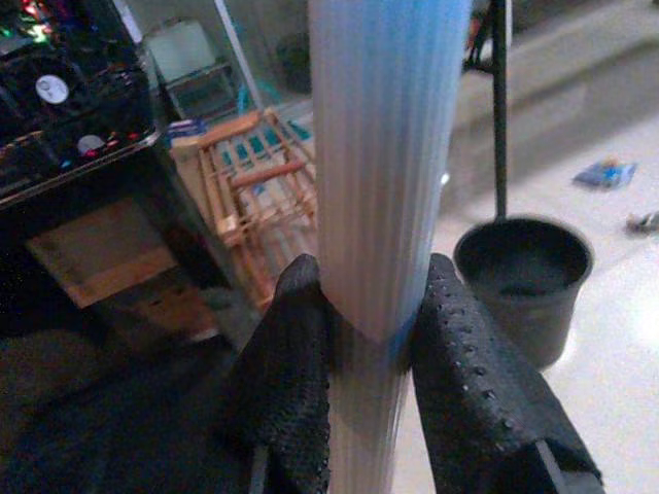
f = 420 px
the spot at pixel (345, 449) depth from viewpoint (cm)	10.9
measured depth of the spot at pixel (22, 39) (cm)	87.9
the spot at pixel (126, 284) vs the spot at pixel (389, 234) farther	spot at pixel (126, 284)
lens-to-spot at pixel (620, 345) distance (cm)	87.0
